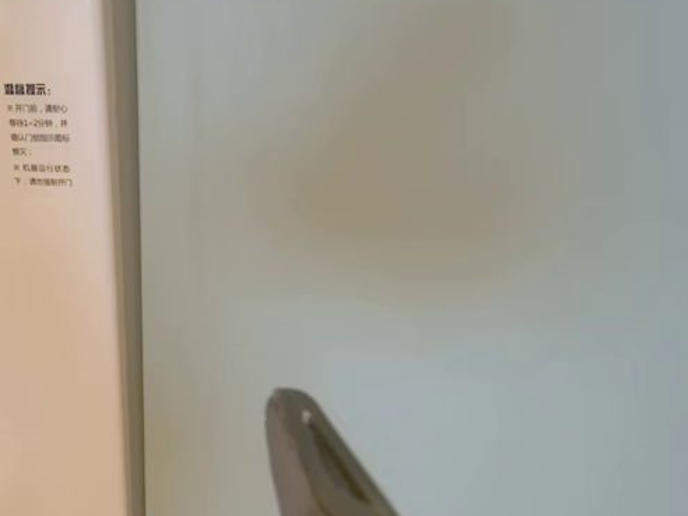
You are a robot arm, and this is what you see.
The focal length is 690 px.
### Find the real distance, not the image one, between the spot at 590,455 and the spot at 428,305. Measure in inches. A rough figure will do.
Roughly 4 in

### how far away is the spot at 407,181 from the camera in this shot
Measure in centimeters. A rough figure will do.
Roughly 31 cm

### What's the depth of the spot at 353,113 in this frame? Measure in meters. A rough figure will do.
Roughly 0.30 m

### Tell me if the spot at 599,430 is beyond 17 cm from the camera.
Yep

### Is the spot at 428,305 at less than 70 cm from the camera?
Yep

